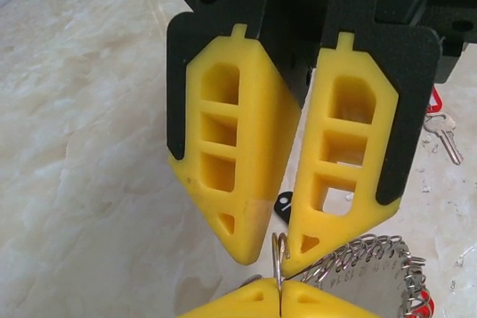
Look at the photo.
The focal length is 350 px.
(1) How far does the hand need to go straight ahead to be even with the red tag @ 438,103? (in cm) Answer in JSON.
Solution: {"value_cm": 22.1}
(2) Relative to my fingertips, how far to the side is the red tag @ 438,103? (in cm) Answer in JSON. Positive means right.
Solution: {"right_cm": 13.2}
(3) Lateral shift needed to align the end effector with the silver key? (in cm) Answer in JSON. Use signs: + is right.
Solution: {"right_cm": 12.9}
